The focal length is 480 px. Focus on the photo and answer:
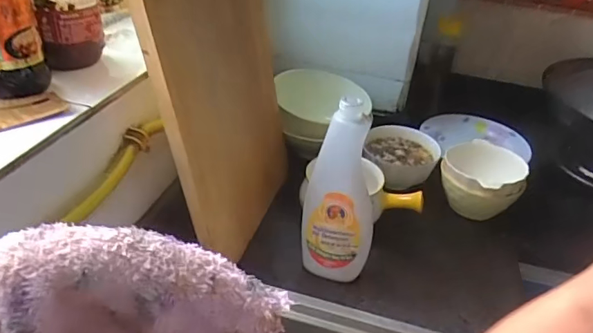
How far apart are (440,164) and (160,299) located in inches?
26.83

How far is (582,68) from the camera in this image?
1040 mm

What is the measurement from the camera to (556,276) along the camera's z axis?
30.60 inches

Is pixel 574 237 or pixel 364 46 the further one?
pixel 364 46

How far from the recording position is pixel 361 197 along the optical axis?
0.589 meters

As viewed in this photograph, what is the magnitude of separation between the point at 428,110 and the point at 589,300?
823 millimetres

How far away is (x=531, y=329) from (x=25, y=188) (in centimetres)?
49.6

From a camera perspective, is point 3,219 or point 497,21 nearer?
point 3,219

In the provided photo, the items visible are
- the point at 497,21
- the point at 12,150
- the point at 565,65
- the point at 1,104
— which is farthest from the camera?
the point at 497,21

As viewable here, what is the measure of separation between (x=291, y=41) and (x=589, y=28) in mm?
701

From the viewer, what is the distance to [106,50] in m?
0.628

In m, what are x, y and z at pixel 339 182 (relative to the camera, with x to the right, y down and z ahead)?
(0.053, 0.020, 0.579)

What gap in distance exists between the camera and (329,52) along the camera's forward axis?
1.253m

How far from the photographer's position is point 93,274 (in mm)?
209

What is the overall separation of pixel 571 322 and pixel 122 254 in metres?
0.315

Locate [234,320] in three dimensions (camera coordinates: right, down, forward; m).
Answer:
(-0.030, 0.074, 0.229)

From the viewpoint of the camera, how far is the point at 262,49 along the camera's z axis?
0.843 metres

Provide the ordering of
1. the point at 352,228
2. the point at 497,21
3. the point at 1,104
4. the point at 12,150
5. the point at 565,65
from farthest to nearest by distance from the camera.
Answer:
the point at 497,21, the point at 565,65, the point at 352,228, the point at 1,104, the point at 12,150

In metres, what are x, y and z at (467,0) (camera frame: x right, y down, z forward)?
(0.405, -0.394, 1.126)

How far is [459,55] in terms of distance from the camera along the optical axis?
1.185 m

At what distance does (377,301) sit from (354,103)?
0.276m

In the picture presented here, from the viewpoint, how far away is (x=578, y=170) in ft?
3.094

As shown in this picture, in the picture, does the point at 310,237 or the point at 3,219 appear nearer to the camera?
the point at 3,219
